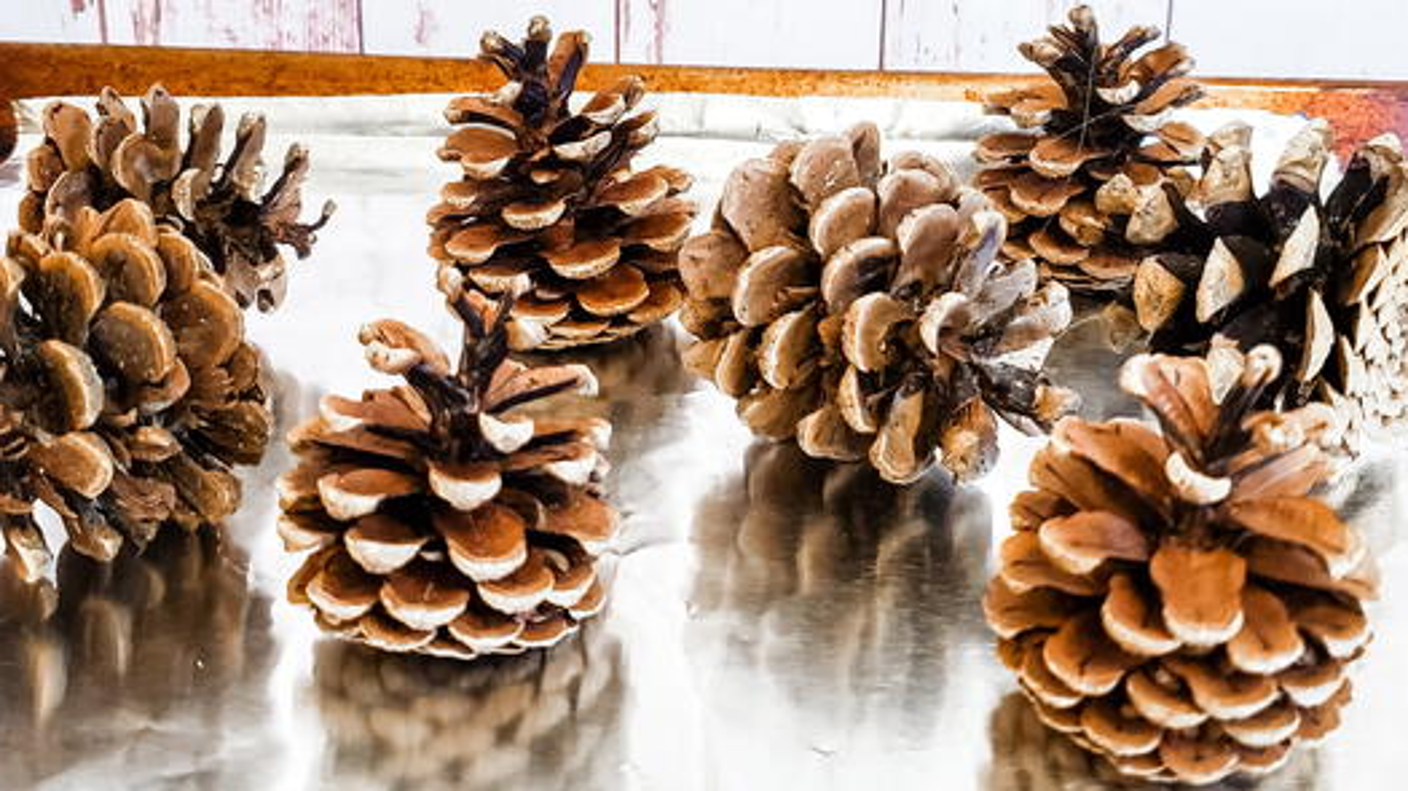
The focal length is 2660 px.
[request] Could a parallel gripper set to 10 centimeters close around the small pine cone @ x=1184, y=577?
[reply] Yes.
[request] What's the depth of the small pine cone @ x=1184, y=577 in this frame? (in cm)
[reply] 38.7 centimeters.
